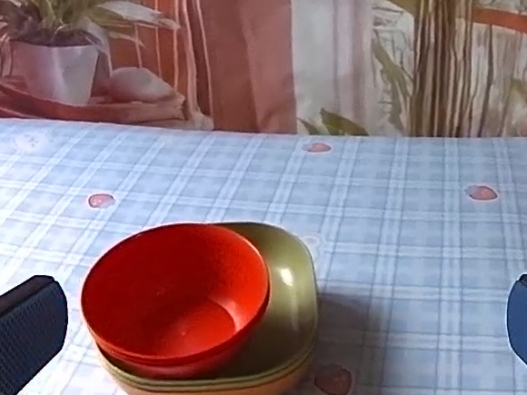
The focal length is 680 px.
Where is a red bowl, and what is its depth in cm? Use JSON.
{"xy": [174, 299], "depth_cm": 46.0}
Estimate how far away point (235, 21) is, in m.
0.821
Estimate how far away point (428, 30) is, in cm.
75.9
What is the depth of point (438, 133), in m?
0.813
